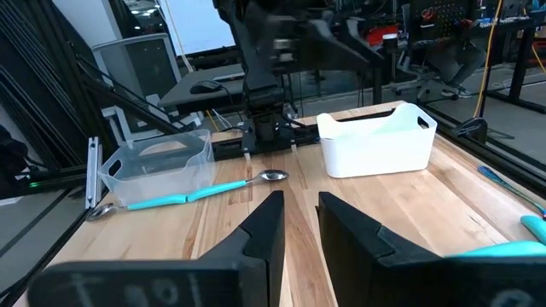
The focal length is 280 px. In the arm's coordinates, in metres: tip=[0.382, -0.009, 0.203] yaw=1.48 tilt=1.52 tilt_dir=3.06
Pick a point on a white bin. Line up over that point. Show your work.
White bin: at (374, 140)
Going straight down, the gripper lands: below the image
Error right in the image ≈ 0.131 m
Error up in the image ≈ 0.335 m
Image right, in the arm's axes = (cos(yaw), sin(yaw)) = (cos(1.48), sin(1.48)) = (0.091, 0.996)
Image up, in the arm's axes = (-sin(yaw), cos(yaw)) = (-0.996, 0.091)
Move = error right × image right + error up × image up = 0.131 × (0.091, 0.996) + 0.335 × (-0.996, 0.091) = (-0.322, 0.161) m
Goal = tip + move = (0.382, -0.009) + (-0.322, 0.161) = (0.060, 0.152) m
Length of the move = √((-0.322)² + 0.161²) = 0.360 m
Lined up to begin with (within 0.02 m)? 0.360 ≥ 0.02, so no
